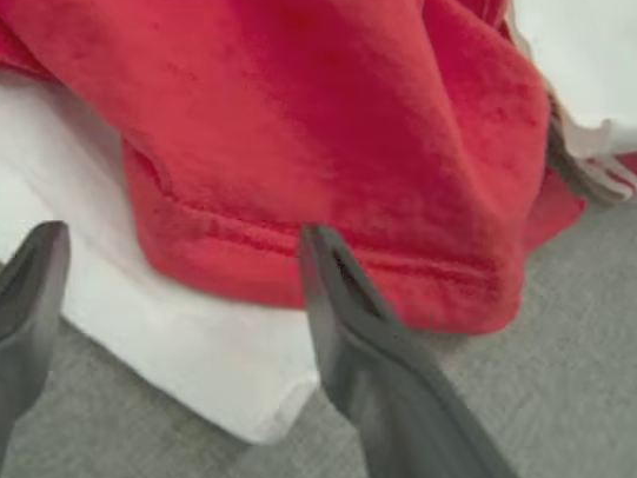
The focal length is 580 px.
| depth excess of pixel (632, 293) over pixel (459, 145) | 9 cm |
| depth reading for pixel (178, 234) | 12 cm |
| pixel (197, 18) camera depth | 13 cm |
